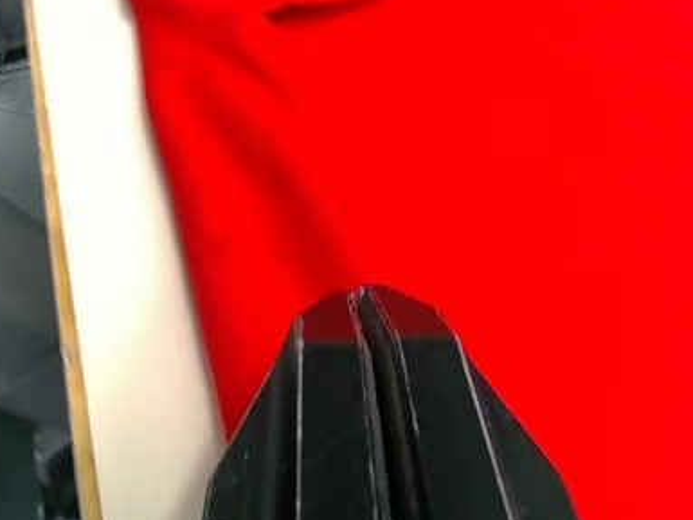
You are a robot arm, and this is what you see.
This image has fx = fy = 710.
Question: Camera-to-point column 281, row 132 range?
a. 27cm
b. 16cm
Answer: b. 16cm

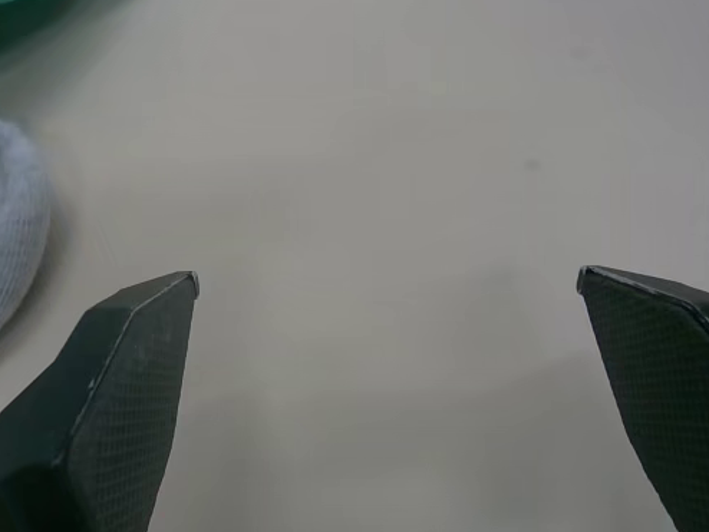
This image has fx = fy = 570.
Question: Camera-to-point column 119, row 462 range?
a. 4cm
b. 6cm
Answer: b. 6cm

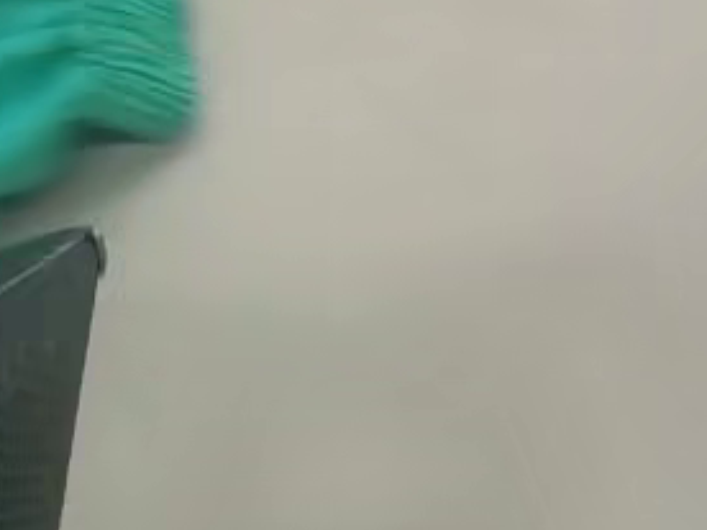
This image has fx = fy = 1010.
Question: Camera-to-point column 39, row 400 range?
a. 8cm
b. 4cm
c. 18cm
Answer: a. 8cm

